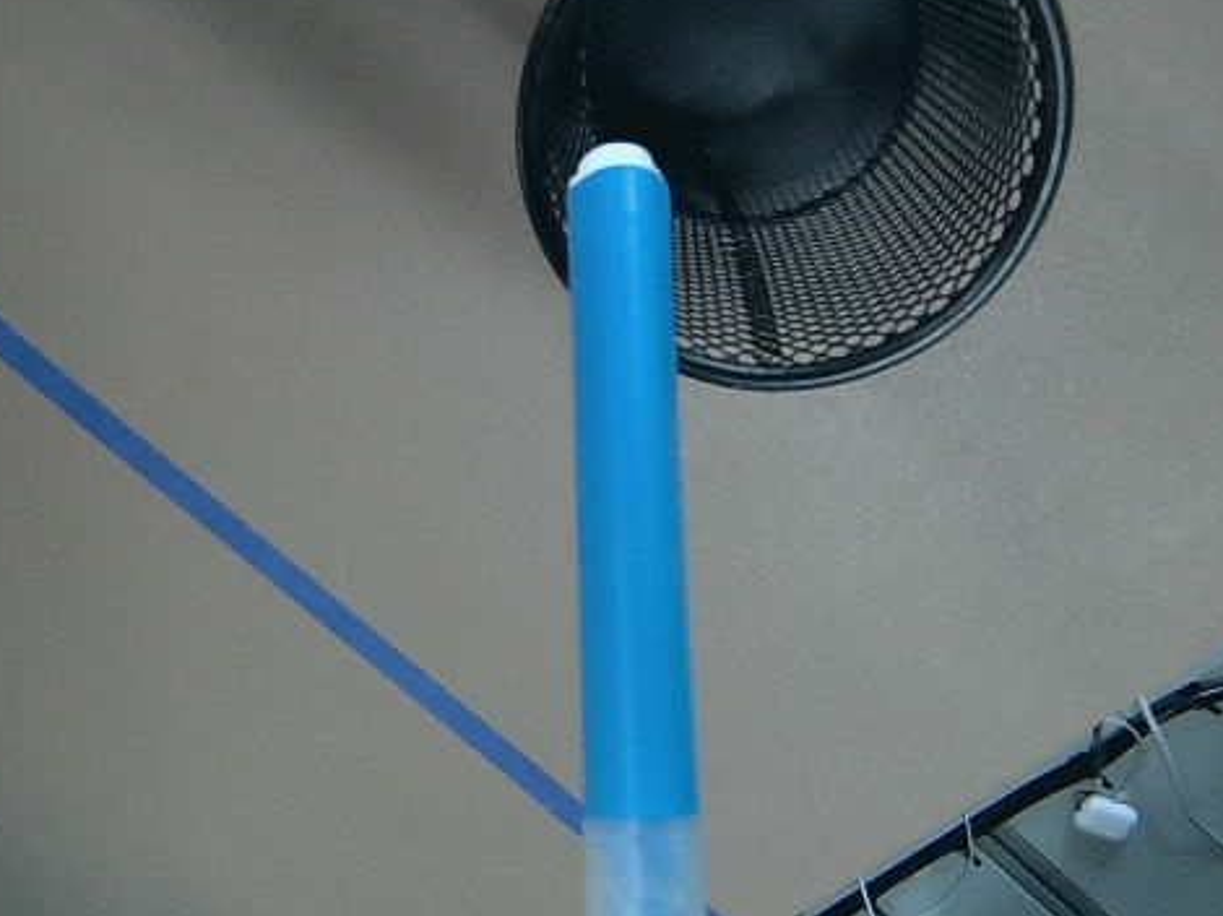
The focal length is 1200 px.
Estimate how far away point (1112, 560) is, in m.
0.335
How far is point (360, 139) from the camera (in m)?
0.302
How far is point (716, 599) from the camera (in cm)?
35.1
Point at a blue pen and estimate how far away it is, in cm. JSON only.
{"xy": [644, 886], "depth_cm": 14.4}
